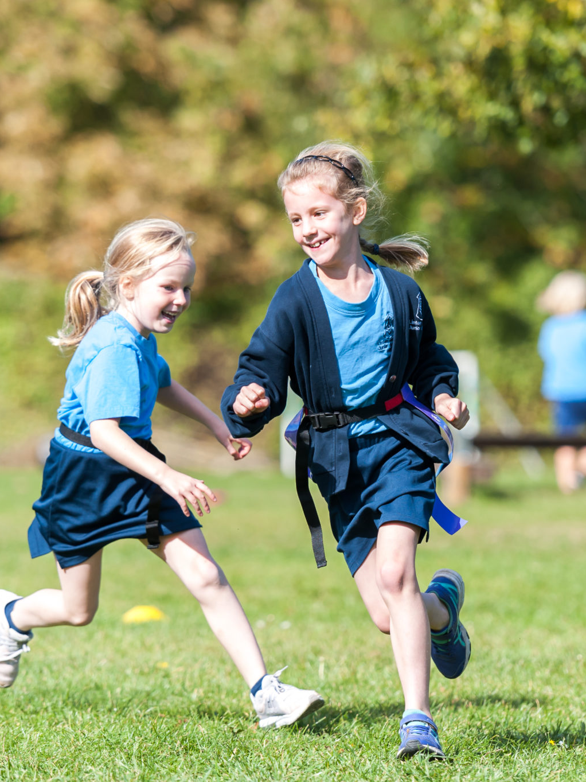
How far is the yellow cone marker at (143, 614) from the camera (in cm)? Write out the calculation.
Edge pixels: (121, 619), (164, 614)
Actual span across the view ≈ 20.8 cm
Apparent span = √((164 - 121)² + (619 - 614)²) = 43 px
Focal length ≈ 2570 px
Depth = focal length × actual span / apparent span = 2570 × 20.8 / 43 = 1243.2 cm
